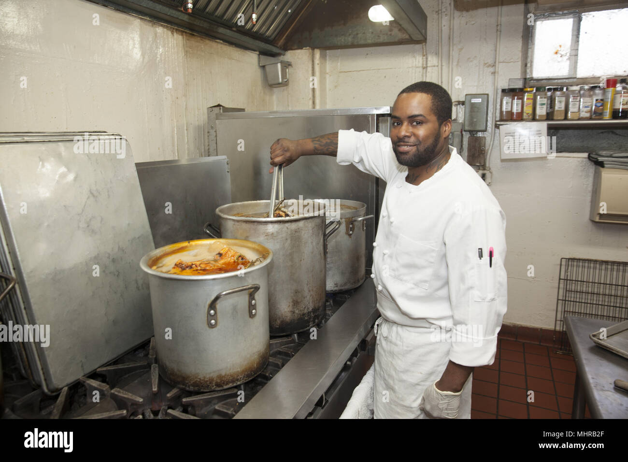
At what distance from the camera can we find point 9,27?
5.20ft

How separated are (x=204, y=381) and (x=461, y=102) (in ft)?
10.9

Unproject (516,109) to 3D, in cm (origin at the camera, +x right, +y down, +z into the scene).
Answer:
(164, -99, 343)

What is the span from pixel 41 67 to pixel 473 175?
1734 mm

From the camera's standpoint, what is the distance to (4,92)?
1.59 metres

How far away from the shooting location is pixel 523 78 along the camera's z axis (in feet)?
11.3

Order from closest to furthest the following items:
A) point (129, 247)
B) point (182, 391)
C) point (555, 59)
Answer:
1. point (182, 391)
2. point (129, 247)
3. point (555, 59)

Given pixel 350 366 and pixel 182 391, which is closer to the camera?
pixel 182 391

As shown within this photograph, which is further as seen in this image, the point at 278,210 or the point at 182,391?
the point at 278,210

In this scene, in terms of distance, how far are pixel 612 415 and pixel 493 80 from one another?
301 cm

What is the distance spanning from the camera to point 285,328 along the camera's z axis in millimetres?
1549

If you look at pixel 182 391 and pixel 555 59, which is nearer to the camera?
pixel 182 391

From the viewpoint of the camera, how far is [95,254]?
1338 millimetres

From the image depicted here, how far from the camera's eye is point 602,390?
52.9 inches

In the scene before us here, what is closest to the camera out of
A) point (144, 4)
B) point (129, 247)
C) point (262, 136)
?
point (129, 247)

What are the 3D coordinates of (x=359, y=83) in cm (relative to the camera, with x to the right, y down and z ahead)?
(42, -136, 390)

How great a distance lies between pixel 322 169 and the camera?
2.31m

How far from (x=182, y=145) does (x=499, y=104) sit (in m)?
2.62

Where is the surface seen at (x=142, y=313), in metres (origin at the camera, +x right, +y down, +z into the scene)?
(-0.61, 0.29, 1.49)

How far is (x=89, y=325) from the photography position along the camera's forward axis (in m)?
1.31

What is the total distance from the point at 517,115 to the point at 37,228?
11.3 ft

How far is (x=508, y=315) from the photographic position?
12.7 ft

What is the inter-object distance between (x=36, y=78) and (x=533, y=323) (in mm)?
3980
